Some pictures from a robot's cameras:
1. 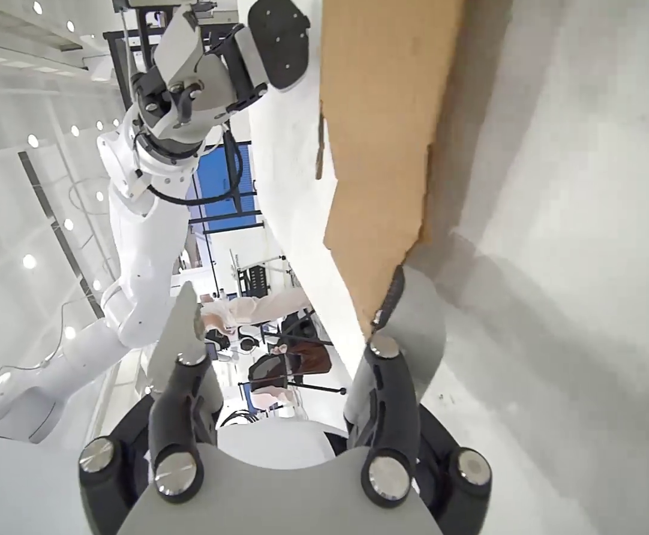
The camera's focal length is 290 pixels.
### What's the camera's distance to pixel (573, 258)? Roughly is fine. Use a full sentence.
The depth of pixel (573, 258) is 77 mm.

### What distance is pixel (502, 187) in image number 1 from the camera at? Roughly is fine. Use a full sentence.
Pixel (502, 187) in image number 1 has a depth from the camera of 95 mm.

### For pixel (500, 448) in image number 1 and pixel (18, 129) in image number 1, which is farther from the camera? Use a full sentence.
Looking at pixel (500, 448) in image number 1 and pixel (18, 129) in image number 1, the one further back is pixel (18, 129) in image number 1.

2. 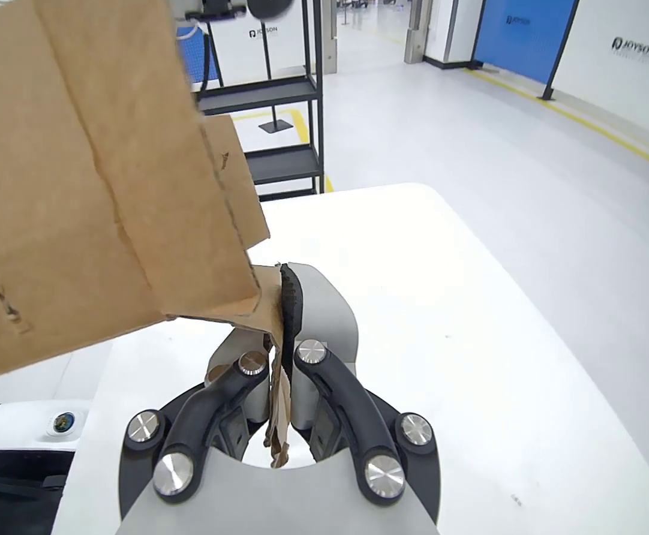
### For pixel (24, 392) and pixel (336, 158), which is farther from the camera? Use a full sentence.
Of pixel (24, 392) and pixel (336, 158), the one farther from the camera is pixel (336, 158).

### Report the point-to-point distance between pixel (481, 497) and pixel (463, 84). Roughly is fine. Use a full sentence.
The distance from pixel (481, 497) to pixel (463, 84) is 4226 mm.

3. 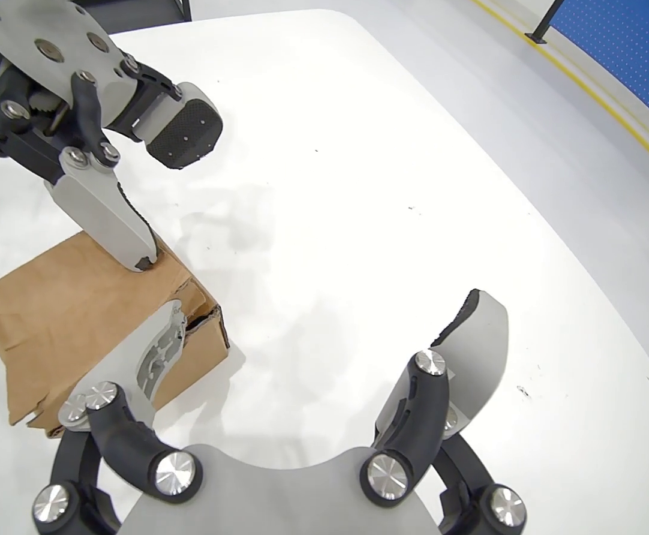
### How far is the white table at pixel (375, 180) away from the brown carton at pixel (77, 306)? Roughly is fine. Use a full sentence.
Measured in 3D, the distance from the white table at pixel (375, 180) to the brown carton at pixel (77, 306) is 265 mm.

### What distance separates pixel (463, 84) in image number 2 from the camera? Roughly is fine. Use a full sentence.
The estimated depth of pixel (463, 84) in image number 2 from the camera is 3499 mm.

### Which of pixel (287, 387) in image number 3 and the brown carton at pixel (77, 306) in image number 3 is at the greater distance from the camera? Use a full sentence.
Of pixel (287, 387) in image number 3 and the brown carton at pixel (77, 306) in image number 3, the one sitting further away is pixel (287, 387) in image number 3.

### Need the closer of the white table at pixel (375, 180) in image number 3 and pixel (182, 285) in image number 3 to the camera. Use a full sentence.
Comparing the white table at pixel (375, 180) in image number 3 with pixel (182, 285) in image number 3, the nearer to the camera is pixel (182, 285) in image number 3.

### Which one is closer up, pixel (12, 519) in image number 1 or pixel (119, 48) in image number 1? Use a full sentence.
When pixel (12, 519) in image number 1 and pixel (119, 48) in image number 1 are compared by distance to the camera, the closer is pixel (12, 519) in image number 1.

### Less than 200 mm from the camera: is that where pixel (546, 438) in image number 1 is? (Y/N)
Y.

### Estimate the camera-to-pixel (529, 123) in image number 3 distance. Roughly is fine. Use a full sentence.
Pixel (529, 123) in image number 3 appears at a camera distance of 1658 mm.

